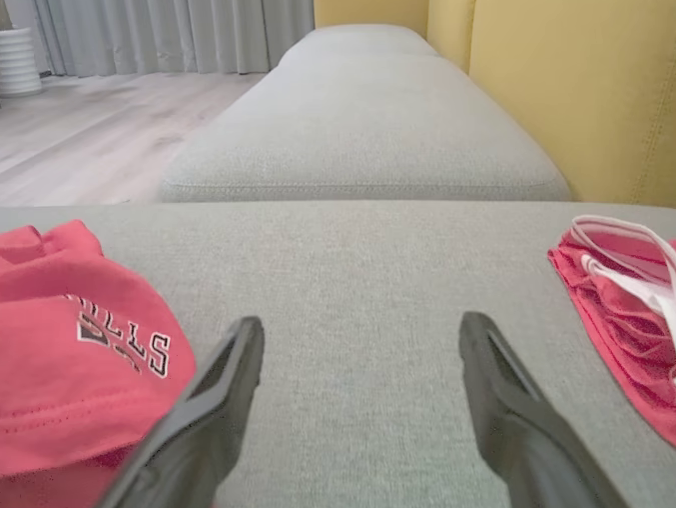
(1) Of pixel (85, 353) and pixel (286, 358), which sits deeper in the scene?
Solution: pixel (286, 358)
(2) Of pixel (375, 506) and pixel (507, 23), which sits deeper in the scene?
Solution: pixel (507, 23)
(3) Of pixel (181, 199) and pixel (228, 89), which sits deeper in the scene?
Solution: pixel (228, 89)
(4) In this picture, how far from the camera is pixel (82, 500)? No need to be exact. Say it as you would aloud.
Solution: one hundred forty-six millimetres
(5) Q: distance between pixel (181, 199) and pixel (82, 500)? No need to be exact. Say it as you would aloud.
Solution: five hundred thirty millimetres
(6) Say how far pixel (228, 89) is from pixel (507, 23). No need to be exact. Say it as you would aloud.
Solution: two thousand three hundred millimetres
